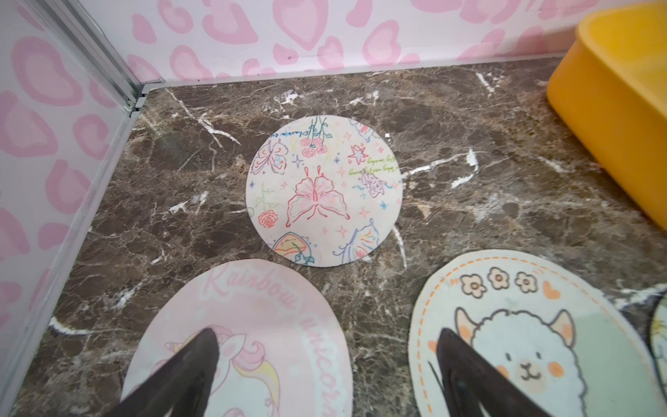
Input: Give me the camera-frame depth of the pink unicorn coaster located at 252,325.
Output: 197 millimetres.
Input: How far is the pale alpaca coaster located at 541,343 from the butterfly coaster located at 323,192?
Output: 217 millimetres.
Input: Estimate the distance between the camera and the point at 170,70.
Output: 361 millimetres.
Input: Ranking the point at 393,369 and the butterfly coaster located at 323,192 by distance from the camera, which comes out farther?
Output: The butterfly coaster located at 323,192.
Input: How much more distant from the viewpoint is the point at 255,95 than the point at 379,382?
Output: 147 millimetres.
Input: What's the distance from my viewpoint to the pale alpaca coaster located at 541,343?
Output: 182 millimetres.
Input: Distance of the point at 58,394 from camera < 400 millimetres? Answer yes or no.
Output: Yes.
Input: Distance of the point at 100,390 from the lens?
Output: 183 millimetres.
